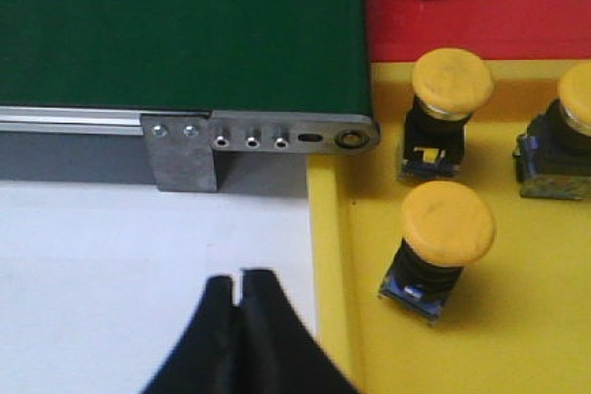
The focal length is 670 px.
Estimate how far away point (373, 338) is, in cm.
32.2
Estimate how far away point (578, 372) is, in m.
0.310
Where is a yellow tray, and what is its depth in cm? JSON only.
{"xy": [541, 382], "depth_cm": 30.8}
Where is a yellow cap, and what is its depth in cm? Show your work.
Pixel: (450, 226)
Endpoints: (402, 224), (494, 224)
Span in the image = 494 - 402 = 92 px
Physical span ≈ 3.6 cm
Depth = focal length · physical span / span in the image = 670 · 3.6 / 92 = 26.2 cm
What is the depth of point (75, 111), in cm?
32.3
